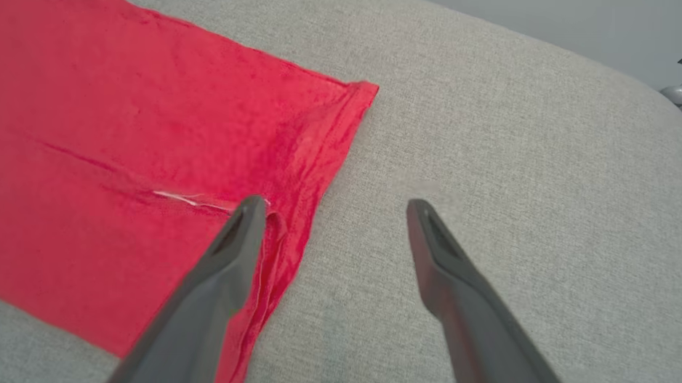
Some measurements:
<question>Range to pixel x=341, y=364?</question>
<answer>8.3 inches</answer>
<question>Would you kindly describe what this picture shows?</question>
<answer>A piece of red fabric lies on a grey, textured cloth-like surface, with the two dark fingers of a gripper reaching in from the bottom edge.</answer>
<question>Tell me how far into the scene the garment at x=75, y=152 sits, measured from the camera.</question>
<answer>8.8 inches</answer>
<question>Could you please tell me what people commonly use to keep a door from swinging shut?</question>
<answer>A doorstop</answer>
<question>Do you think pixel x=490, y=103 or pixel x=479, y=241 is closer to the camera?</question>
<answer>pixel x=479, y=241</answer>
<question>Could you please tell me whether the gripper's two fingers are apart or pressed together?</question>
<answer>The two fingers are apart, with a clear gap between them.</answer>
